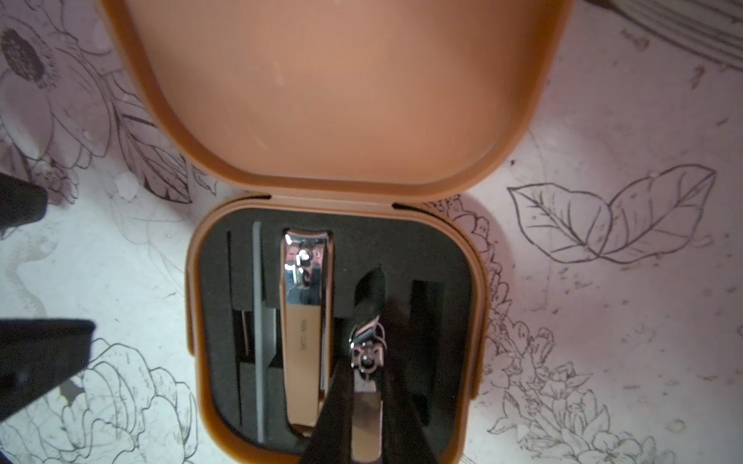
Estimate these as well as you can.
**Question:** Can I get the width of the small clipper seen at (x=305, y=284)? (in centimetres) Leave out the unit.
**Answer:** 1.8

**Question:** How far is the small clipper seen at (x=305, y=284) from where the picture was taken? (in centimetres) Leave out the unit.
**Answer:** 9.2

